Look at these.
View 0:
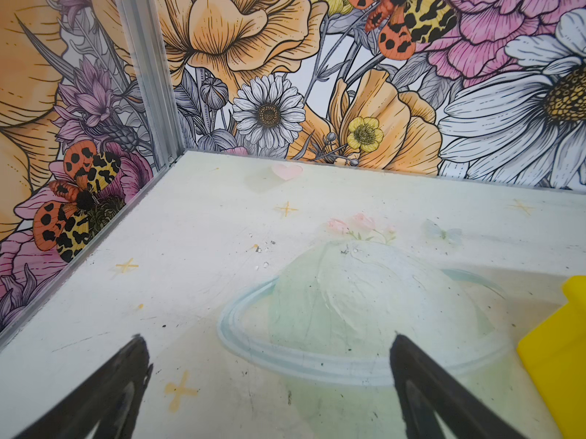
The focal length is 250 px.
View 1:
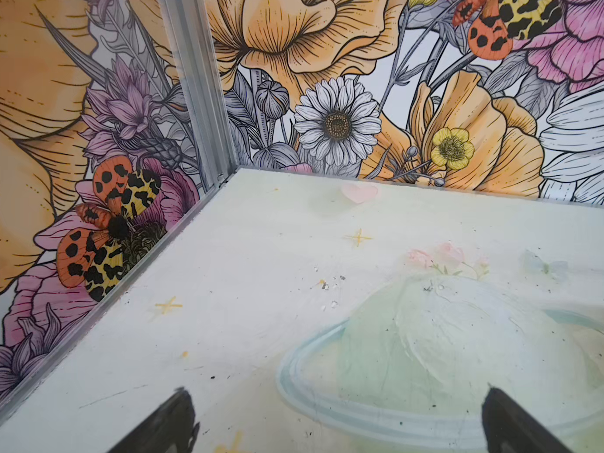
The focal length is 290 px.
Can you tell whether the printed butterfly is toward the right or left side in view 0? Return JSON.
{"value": "left"}
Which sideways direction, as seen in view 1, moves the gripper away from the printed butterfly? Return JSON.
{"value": "right"}
